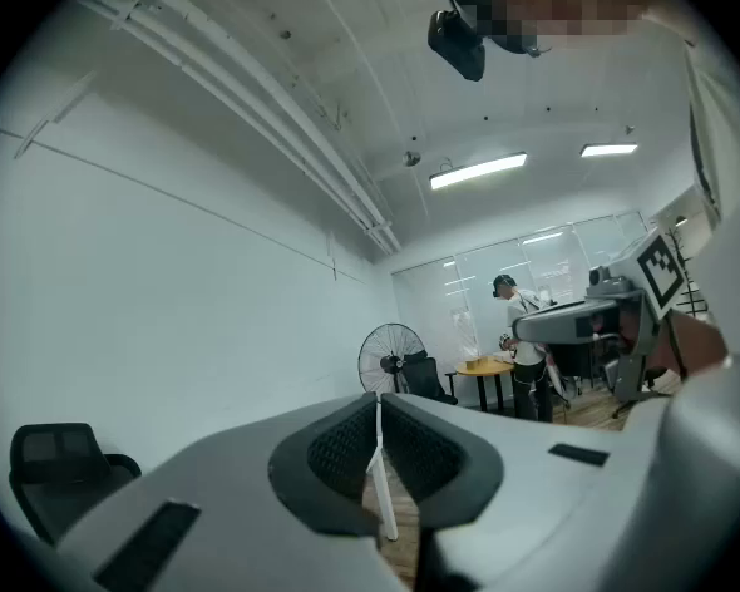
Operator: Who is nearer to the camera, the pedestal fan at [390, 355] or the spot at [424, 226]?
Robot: the pedestal fan at [390, 355]
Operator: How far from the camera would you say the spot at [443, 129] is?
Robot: approximately 200cm
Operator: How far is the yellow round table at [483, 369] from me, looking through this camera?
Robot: approximately 174cm
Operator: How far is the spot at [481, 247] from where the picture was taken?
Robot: approximately 260cm
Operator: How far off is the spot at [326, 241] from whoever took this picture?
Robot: approximately 208cm
